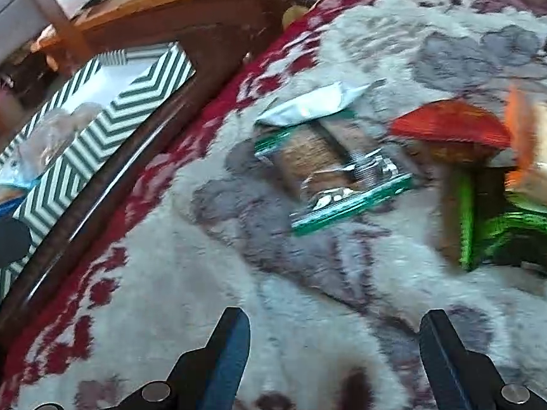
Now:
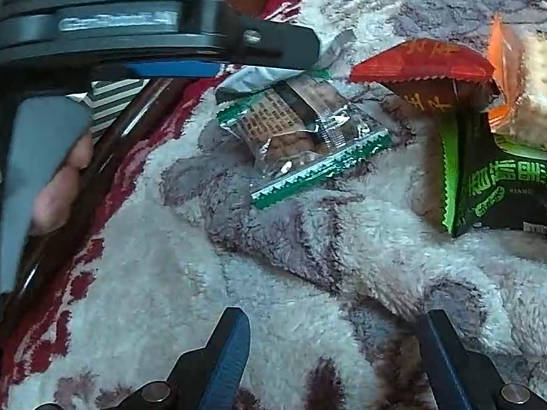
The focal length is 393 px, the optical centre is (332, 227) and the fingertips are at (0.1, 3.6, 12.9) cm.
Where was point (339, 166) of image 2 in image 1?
[369, 203]
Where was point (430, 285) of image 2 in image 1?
[448, 310]
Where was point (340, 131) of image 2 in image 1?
[372, 172]
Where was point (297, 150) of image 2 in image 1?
[333, 186]
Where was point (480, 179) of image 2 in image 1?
[492, 226]
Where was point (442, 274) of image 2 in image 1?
[458, 302]
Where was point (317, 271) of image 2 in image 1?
[350, 294]
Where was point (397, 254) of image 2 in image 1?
[422, 283]
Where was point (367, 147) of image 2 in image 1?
[393, 187]
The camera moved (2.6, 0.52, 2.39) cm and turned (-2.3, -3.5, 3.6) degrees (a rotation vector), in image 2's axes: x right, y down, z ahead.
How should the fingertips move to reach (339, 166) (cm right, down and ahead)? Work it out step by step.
Match in image 1: (369, 203)
Lens distortion: small
With the camera's turn undone = (369, 203) rotated by (2.3, 3.5, -3.6) degrees = (391, 184)
Shift in x = 391 - 339 = 52 px
Pixels from centre = 391 - 332 = 59 px
Depth = (focal length * move right - pixels from centre * move ahead) / shift = (393 * 2.6 - 59 * 2.39) / 52 = (1021.8 - 141.01) / 52 = 880.79 / 52 = 16.9 cm
Right of the camera = (x - centre x) * depth / focal length = (339 - 332) * 16.9 / 393 = 0.3 cm
Down from the camera = (y - centre y) * depth / focal length = (166 - 227) * 16.9 / 393 = -2.6 cm
Offset = (right, down, depth) - fingertips = (0.3, -2.6, 16.9) - (0.1, 3.6, 12.9) = (0.2, -6.2, 4.0) cm
Between the fingers? no
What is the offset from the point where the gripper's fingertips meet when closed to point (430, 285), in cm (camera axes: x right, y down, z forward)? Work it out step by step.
Match in image 1: (448, 310)
Lens distortion: too large to triangulate
Depth ~ 12.7 cm
Right of the camera = (x - centre x) * depth / focal length = (430 - 332) * 12.7 / 393 = 3.2 cm
Down from the camera = (y - centre y) * depth / focal length = (285 - 227) * 12.7 / 393 = 1.9 cm
Offset = (right, down, depth) - fingertips = (3.2, 1.9, 12.7) - (0.1, 3.6, 12.9) = (3.1, -1.7, -0.2) cm
Between the fingers? maybe
